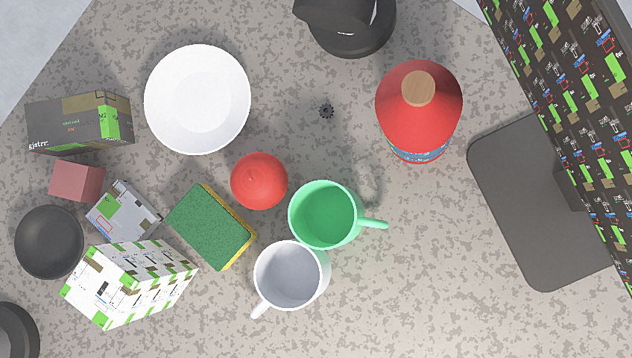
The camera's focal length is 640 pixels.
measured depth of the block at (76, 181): 35.3 in
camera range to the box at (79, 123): 34.2 in
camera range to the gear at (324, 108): 35.0 in
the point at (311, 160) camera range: 35.3 in
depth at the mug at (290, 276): 34.9 in
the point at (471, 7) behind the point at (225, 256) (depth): 36.9 in
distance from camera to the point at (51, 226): 37.3 in
